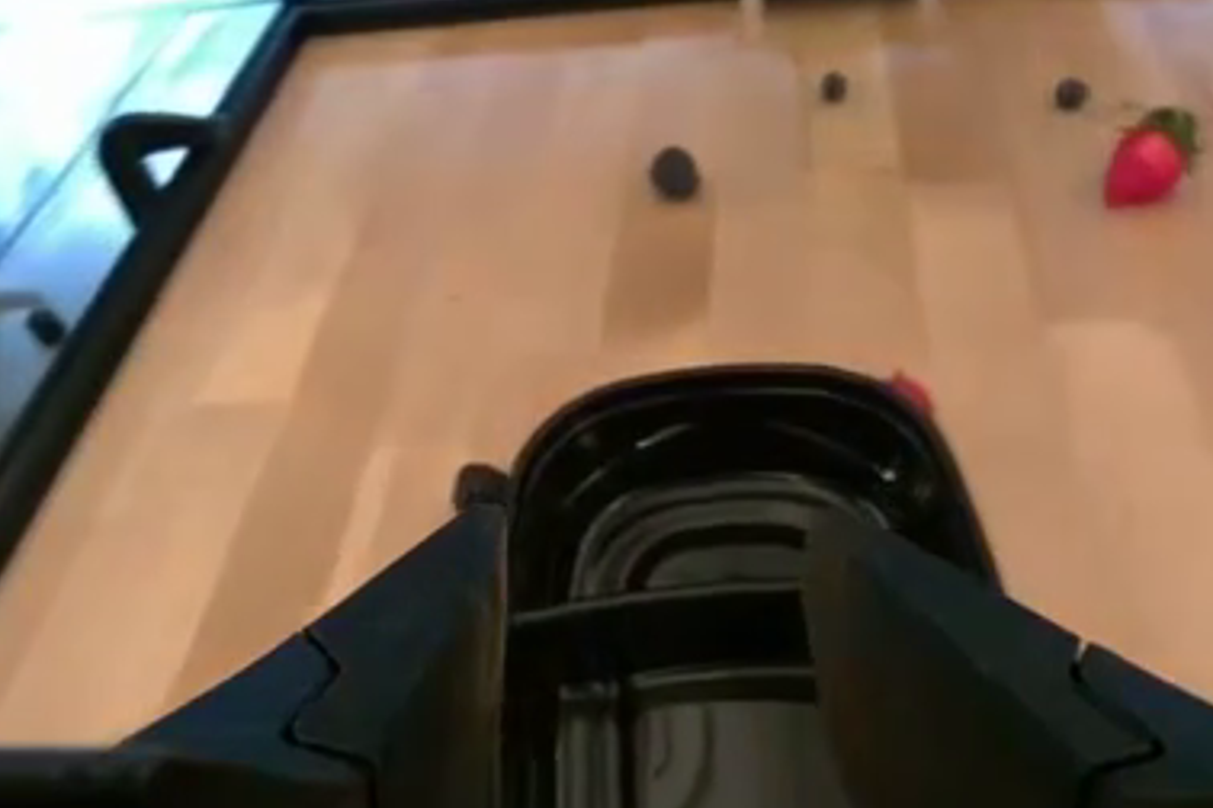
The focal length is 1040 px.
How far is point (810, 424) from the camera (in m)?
0.374
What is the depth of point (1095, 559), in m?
0.354
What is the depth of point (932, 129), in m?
0.537
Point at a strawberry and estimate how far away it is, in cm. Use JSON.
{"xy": [1160, 142], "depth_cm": 45.7}
